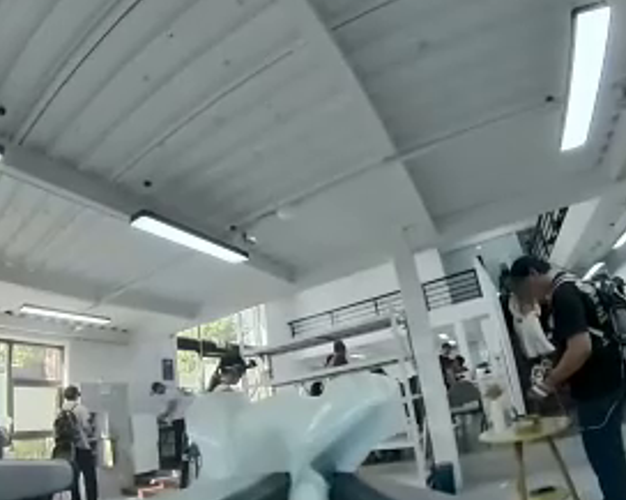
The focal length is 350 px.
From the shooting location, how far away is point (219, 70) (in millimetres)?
1867

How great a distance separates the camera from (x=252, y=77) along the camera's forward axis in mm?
1944

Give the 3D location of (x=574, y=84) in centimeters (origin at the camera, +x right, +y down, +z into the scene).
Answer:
(140.7, -95.9, 159.2)

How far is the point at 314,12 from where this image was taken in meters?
1.470

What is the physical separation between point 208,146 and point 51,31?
1198 millimetres

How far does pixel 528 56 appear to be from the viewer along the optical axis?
191.6cm

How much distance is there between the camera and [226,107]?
2108mm

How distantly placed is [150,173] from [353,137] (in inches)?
59.17

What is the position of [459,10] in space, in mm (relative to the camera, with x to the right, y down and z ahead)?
(769, -1319, 1660)

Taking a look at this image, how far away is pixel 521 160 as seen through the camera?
9.546 feet

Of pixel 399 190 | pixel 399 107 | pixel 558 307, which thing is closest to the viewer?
pixel 558 307

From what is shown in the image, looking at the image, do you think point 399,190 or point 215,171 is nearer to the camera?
point 215,171

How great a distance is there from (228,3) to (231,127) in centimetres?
84.0

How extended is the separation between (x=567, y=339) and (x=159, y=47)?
253.5 centimetres

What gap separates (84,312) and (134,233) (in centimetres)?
200.0

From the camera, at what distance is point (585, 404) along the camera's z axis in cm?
139.0

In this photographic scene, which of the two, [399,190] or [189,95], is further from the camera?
[399,190]

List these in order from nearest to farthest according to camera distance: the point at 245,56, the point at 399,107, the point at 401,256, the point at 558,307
the point at 558,307 < the point at 245,56 < the point at 399,107 < the point at 401,256

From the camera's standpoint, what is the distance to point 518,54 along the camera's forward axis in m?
1.901

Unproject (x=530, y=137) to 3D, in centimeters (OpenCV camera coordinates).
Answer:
(179.3, -99.1, 261.7)

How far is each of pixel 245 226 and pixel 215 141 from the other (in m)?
1.154

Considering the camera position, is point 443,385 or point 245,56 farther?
point 443,385

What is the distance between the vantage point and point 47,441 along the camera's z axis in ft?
12.973
